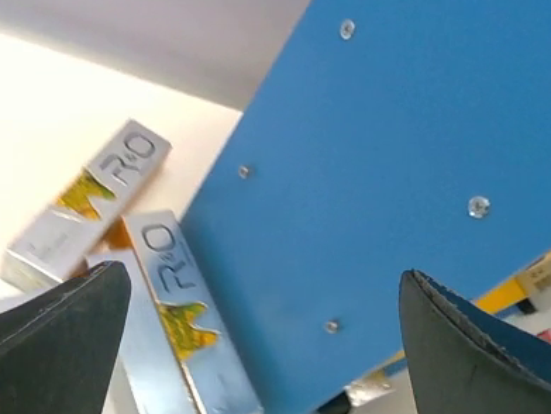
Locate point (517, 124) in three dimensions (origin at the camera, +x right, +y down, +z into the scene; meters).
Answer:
(0.108, -0.037, 0.246)

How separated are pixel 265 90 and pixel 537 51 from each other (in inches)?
7.44

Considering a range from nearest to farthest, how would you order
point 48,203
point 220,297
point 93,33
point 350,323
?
point 350,323 < point 48,203 < point 220,297 < point 93,33

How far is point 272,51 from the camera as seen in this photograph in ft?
2.23

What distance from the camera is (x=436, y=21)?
271mm

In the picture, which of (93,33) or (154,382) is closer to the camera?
(154,382)

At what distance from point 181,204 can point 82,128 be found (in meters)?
0.12

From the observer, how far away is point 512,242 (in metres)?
0.26

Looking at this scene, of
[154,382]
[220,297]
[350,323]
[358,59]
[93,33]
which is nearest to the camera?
[358,59]

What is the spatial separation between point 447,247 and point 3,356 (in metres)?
0.24

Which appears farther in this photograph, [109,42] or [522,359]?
[109,42]

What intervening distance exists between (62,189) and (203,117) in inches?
7.88

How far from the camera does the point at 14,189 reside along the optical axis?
467 millimetres

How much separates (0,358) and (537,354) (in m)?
0.09

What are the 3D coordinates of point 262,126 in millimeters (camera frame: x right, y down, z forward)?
(-9, -56, 388)

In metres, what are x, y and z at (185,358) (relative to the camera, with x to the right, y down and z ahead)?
(-0.066, 0.111, 0.404)

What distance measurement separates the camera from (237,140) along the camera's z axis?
1.362 ft

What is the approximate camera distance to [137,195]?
0.48m

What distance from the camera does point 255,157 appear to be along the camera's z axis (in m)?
0.40

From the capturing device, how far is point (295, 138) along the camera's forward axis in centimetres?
36.2

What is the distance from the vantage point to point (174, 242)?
0.46 metres

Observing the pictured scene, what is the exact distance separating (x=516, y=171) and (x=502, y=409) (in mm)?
191

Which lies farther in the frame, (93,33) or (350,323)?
(93,33)
